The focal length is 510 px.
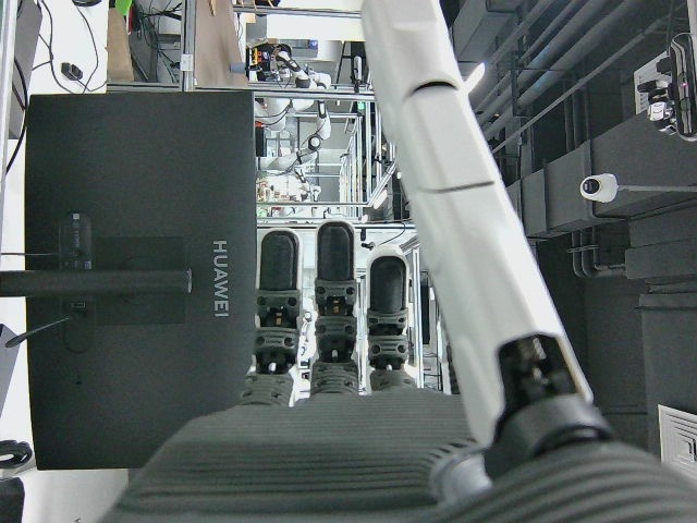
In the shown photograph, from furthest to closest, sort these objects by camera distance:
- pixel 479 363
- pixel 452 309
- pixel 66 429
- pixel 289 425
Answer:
pixel 66 429
pixel 289 425
pixel 452 309
pixel 479 363

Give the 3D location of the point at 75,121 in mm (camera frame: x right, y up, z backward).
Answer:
(-384, 201, -705)

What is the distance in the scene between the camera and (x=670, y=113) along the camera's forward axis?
2.019 feet

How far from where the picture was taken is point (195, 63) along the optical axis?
2326 millimetres

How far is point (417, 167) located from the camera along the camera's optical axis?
13.9 cm

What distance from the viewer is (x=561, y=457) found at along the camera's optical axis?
0.275ft

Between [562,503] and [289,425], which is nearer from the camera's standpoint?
[562,503]

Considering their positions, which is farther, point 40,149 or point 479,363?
point 40,149

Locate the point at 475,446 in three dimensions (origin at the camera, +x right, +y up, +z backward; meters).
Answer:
(0.044, -0.064, -0.179)

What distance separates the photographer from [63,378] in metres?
0.698

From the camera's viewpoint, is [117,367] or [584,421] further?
[117,367]

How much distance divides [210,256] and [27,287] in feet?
0.725

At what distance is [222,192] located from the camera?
713 mm

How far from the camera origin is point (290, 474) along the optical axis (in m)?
0.167

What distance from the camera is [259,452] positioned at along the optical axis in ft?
0.581

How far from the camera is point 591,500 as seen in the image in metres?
0.086

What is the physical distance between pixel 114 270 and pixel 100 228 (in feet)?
0.337

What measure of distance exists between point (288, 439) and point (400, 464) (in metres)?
0.042

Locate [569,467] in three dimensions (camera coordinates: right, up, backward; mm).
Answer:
(35, -33, -81)

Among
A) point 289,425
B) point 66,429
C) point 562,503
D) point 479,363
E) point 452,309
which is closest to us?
point 562,503

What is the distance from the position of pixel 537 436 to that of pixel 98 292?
63.1 centimetres

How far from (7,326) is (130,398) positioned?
0.226 metres
